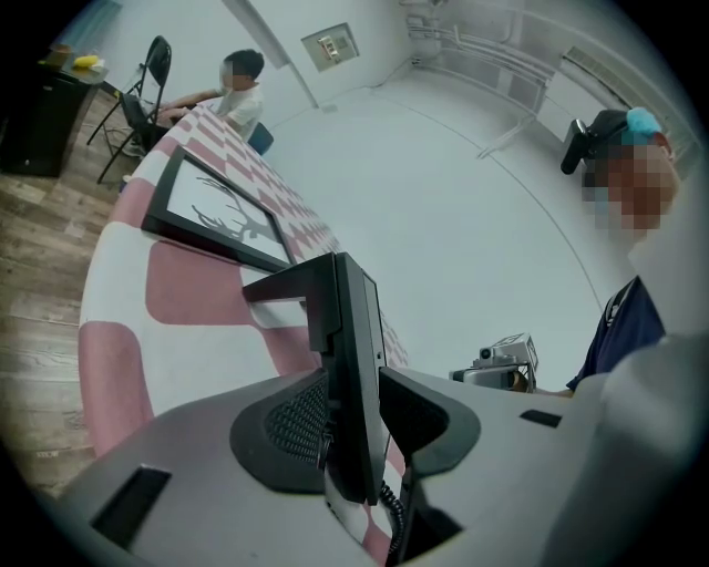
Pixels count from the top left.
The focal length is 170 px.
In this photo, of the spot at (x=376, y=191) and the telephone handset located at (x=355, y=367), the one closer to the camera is the telephone handset located at (x=355, y=367).
